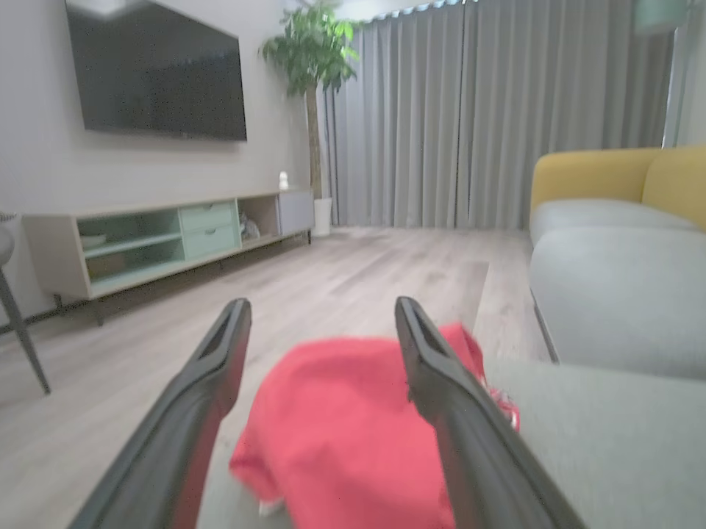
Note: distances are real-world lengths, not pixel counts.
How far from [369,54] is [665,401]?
157.83 inches

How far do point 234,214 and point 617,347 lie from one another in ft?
6.713

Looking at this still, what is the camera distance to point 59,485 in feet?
2.253

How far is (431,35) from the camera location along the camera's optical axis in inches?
136.04

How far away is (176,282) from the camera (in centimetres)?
215.4

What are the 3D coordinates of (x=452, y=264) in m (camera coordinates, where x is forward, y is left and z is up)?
(2.348, -0.626, -0.006)

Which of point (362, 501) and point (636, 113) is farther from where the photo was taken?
point (636, 113)

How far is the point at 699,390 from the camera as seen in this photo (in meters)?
0.380

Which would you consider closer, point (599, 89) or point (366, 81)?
point (599, 89)

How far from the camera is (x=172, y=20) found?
79.40 inches

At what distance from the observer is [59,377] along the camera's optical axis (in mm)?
1104

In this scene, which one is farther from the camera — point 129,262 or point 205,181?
point 205,181

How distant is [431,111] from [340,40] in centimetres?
109.3

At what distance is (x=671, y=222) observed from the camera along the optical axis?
64.23 inches

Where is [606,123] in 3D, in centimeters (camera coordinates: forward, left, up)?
(314.2, -209.1, 117.2)

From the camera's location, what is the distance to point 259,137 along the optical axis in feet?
9.798

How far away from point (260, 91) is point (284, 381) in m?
3.186
